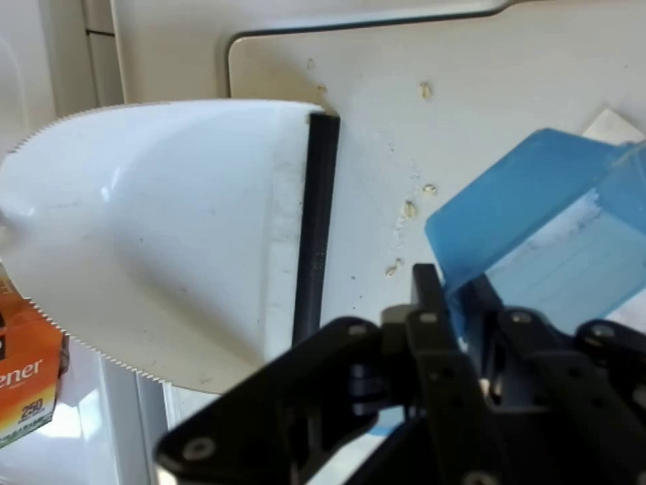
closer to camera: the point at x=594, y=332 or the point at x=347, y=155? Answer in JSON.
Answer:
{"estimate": "point at x=594, y=332"}
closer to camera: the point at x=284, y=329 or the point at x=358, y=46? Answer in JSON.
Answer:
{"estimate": "point at x=358, y=46"}
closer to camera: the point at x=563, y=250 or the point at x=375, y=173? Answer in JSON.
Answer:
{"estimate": "point at x=563, y=250"}
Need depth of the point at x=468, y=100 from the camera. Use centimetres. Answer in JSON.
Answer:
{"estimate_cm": 27.7}
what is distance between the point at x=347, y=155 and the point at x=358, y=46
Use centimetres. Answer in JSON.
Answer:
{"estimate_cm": 6.5}
